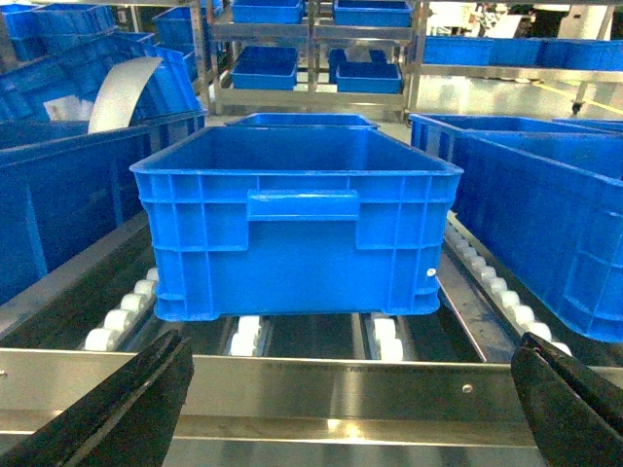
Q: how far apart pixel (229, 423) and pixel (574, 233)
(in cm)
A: About 39.6 cm.
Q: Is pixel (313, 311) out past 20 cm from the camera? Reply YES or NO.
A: YES.
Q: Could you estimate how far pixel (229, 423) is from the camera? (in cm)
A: About 36.1 cm.
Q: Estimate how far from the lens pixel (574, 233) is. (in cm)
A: About 40.9 cm.
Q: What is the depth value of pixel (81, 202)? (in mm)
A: About 537 mm.
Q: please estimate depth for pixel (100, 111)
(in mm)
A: About 695 mm.
